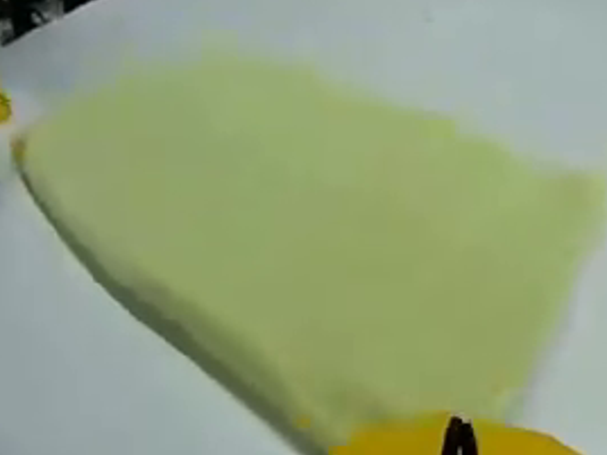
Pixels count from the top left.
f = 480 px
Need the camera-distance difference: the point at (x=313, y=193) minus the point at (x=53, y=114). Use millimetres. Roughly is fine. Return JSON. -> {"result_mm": -112}
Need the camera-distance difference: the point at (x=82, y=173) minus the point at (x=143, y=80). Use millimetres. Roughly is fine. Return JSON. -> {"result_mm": -74}
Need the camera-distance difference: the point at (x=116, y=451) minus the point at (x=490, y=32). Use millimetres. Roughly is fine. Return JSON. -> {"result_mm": -263}
